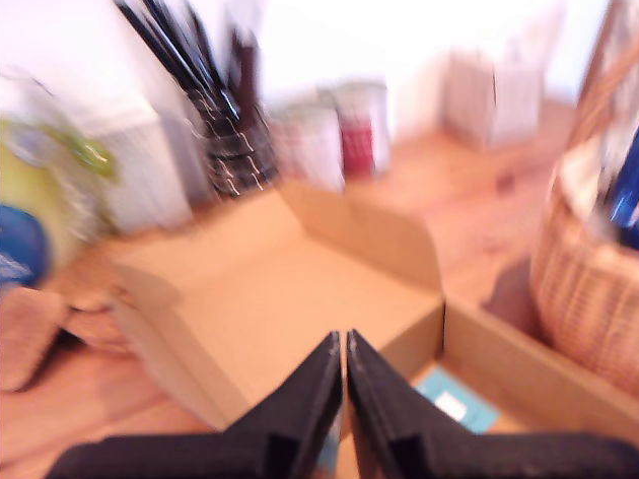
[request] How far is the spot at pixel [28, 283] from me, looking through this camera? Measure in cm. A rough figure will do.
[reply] 49 cm
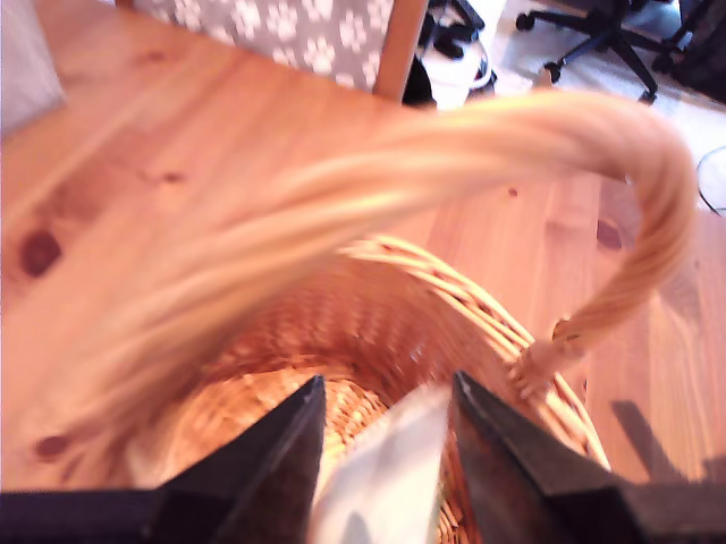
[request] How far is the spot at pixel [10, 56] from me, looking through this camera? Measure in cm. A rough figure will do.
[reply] 38 cm
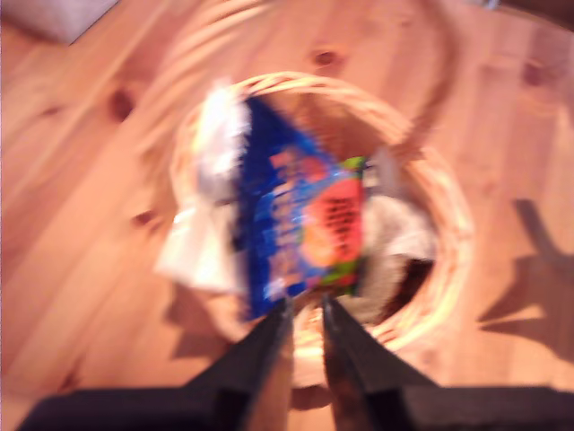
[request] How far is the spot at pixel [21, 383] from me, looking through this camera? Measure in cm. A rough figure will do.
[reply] 32 cm
